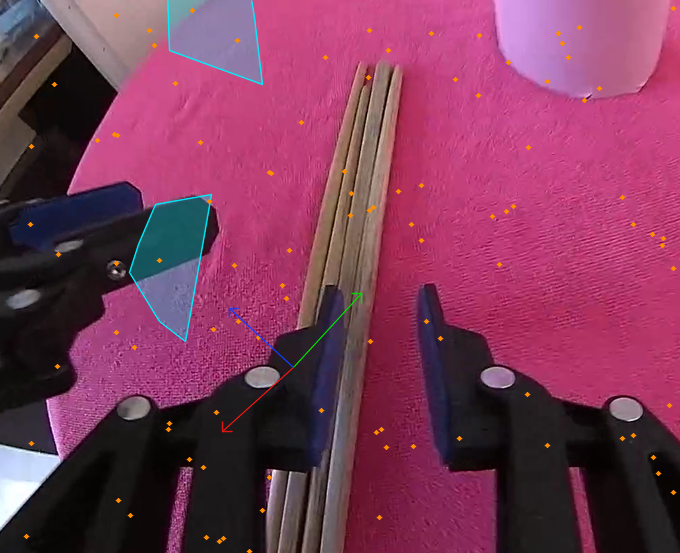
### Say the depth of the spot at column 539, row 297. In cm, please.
About 13.0 cm.

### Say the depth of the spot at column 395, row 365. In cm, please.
About 14.0 cm.

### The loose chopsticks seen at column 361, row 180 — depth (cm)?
About 16.7 cm.

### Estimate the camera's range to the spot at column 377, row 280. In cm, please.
About 15.3 cm.

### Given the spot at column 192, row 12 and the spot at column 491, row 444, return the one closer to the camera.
The spot at column 491, row 444.

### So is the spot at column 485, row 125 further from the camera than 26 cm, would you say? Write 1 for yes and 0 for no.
0

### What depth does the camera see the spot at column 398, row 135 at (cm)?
About 17.3 cm.

